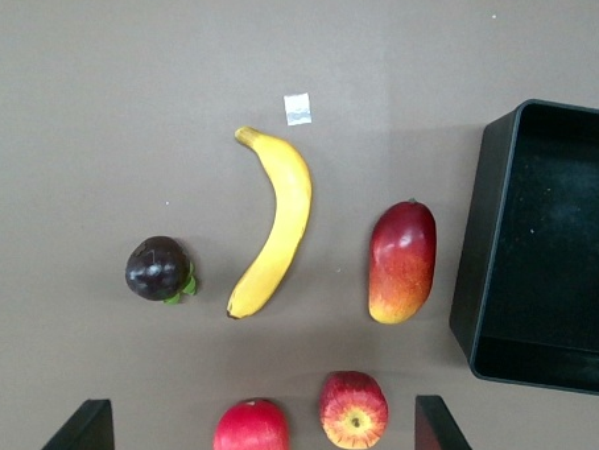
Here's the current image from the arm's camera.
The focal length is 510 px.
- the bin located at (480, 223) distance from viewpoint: 18.6in
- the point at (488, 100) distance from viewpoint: 20.2in
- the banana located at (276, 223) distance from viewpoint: 19.6in
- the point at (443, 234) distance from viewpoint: 20.8in
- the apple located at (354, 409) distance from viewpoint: 19.0in
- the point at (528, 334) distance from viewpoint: 21.2in
